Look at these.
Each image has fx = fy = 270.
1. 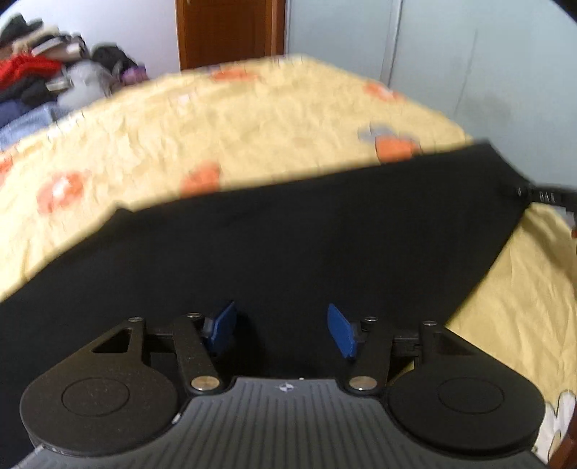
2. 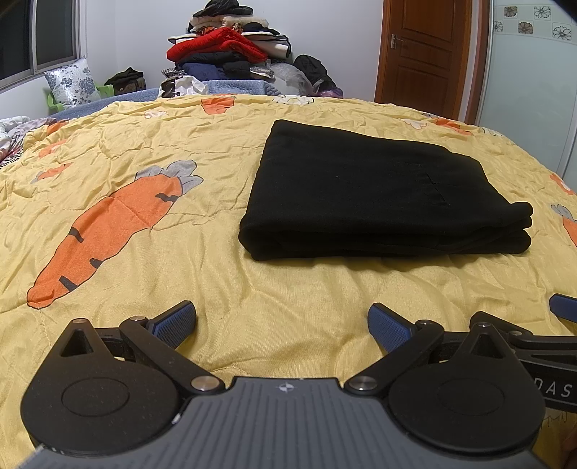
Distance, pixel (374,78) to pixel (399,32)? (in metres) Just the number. 0.538
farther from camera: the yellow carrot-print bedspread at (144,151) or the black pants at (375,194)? yellow carrot-print bedspread
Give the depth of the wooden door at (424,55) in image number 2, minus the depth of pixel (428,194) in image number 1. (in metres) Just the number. 1.492
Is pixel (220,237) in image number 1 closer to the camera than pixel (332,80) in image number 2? Yes.
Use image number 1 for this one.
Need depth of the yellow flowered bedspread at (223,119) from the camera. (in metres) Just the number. 0.351
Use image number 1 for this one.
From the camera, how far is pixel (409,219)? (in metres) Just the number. 0.226
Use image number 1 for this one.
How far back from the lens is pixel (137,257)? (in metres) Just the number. 0.182
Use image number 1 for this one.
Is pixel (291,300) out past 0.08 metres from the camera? Yes.
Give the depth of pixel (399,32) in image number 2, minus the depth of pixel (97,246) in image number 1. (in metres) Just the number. 1.479
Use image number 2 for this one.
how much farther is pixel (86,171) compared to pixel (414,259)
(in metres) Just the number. 0.111
